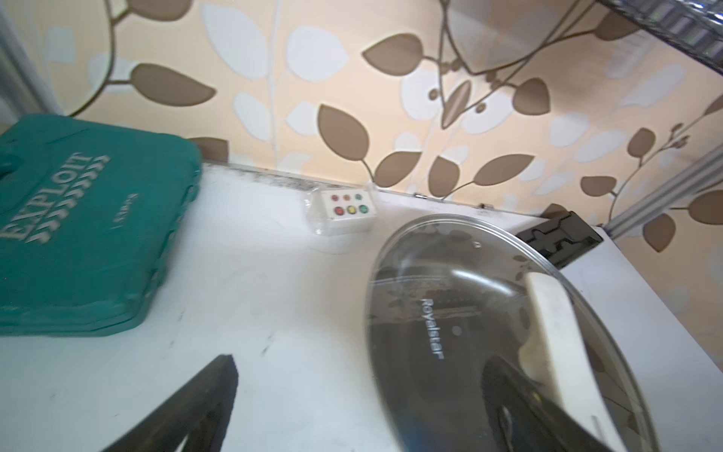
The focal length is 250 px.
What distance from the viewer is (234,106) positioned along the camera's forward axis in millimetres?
388

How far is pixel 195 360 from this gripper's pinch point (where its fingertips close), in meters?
0.24

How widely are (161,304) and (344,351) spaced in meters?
0.21

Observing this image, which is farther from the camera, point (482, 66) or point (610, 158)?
point (610, 158)

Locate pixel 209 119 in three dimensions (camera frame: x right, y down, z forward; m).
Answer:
(-0.238, -0.156, 0.397)

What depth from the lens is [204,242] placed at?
0.33 m

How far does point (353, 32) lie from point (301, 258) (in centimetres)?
29.3

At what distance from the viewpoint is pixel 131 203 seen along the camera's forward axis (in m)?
0.28

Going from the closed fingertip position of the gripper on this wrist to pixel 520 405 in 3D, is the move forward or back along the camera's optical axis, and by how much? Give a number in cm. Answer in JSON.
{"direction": "back", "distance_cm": 2.0}

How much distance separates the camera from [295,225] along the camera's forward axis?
391 mm

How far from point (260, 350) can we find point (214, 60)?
1.167 feet

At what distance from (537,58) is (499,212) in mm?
290

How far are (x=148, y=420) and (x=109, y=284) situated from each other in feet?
0.78

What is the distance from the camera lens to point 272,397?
0.25m

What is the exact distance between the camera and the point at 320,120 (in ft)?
1.36

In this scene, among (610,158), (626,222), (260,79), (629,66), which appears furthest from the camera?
(626,222)

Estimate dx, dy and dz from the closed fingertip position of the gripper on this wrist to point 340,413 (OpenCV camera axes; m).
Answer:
(-0.021, 0.134, 0.167)

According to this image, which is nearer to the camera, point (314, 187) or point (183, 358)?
point (183, 358)

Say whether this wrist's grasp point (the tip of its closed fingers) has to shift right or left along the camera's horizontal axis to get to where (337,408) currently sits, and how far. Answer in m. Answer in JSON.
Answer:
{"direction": "left", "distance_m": 0.025}

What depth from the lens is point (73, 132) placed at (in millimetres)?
309

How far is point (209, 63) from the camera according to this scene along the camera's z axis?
343 mm

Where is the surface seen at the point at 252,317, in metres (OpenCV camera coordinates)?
(-0.127, 0.101, 0.294)

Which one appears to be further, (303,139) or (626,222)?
(626,222)

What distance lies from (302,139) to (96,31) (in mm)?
271

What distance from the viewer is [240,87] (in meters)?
0.37

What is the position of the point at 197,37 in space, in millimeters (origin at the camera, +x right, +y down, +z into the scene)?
(-209, -224, 322)

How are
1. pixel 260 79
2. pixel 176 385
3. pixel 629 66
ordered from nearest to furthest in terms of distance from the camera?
pixel 176 385, pixel 260 79, pixel 629 66
